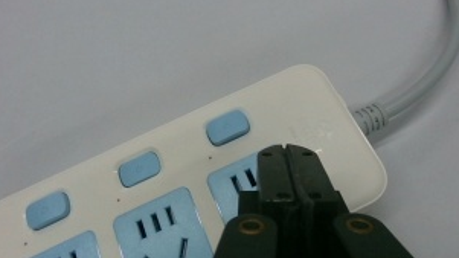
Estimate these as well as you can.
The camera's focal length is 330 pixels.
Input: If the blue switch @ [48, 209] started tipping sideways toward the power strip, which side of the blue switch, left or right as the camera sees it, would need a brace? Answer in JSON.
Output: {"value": "right"}
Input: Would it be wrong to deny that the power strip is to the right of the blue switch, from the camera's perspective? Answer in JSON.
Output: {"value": "yes"}
